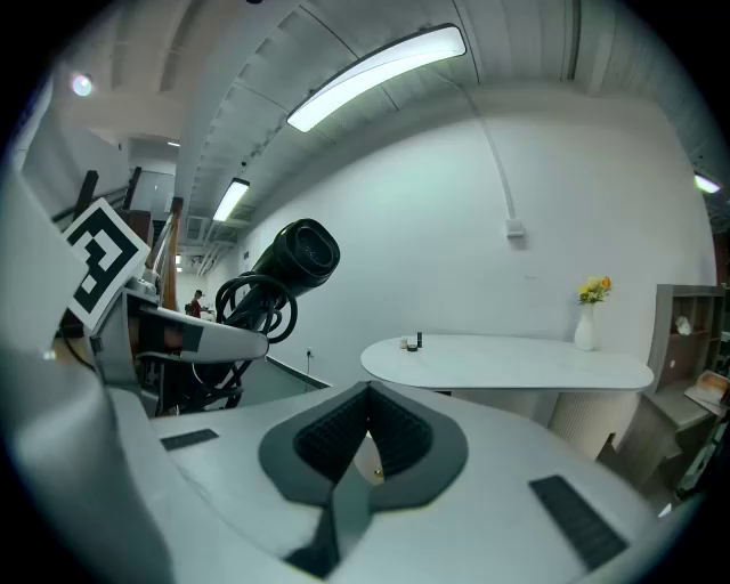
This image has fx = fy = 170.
Seen from the camera, the hair dryer at pixel [300, 257] lies at a depth of 0.15 metres.
The camera depth at pixel [449, 213] is 0.92 metres.
Between the hair dryer at pixel [300, 257] and pixel [318, 317], the distance is 1.56 metres.
Judging by eye, pixel [256, 183] is 1.96 metres from the camera.
Seen from the camera, pixel [323, 179] lies at a depth of 1.56 metres.
The distance between the lens and pixel [420, 282] is 1.05 metres.
From the viewpoint of this photo, pixel [331, 226] is 1.49 metres away.
In the comparison between pixel [213, 277] and pixel [318, 317], the closer to the camera is pixel [318, 317].
